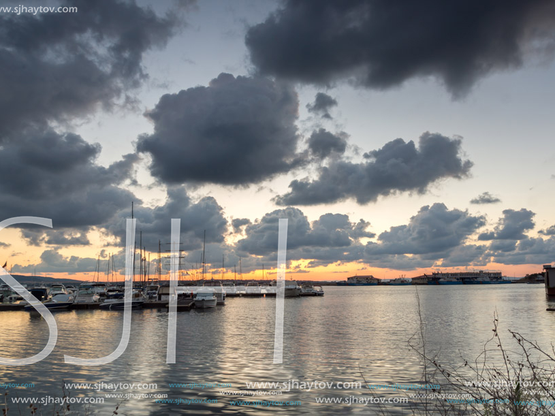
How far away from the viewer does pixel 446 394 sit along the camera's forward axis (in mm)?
16137

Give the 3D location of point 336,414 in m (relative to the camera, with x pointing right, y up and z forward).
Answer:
(2.21, -7.69, 15.77)

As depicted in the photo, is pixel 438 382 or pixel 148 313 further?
pixel 148 313

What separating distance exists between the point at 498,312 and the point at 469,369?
5444 cm

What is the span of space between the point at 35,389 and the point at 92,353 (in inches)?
432

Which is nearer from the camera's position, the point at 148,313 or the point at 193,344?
the point at 193,344

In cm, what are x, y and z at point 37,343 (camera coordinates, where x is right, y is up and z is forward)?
(-2001, -1137, 3618)

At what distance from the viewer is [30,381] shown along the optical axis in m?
21.3

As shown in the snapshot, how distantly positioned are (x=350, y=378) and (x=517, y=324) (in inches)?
1434

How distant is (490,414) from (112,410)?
45.4 feet

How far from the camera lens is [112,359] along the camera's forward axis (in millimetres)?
27748

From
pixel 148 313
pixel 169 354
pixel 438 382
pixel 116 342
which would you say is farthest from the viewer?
pixel 148 313

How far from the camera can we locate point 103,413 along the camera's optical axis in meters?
16.4

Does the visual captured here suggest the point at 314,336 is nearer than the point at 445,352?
No

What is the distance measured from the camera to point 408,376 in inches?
855

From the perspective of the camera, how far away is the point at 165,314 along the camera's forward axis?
6797cm

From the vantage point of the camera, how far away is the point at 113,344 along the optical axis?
116 feet

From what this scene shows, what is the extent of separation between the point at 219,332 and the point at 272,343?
981 centimetres

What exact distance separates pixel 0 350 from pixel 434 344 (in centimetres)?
3305

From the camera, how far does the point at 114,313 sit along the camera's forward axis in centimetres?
7351

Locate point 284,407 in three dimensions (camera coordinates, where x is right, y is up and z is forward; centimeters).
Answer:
(27, -785, 1671)

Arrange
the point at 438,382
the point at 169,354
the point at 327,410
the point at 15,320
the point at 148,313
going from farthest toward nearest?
1. the point at 148,313
2. the point at 15,320
3. the point at 169,354
4. the point at 438,382
5. the point at 327,410

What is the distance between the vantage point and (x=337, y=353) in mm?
29442
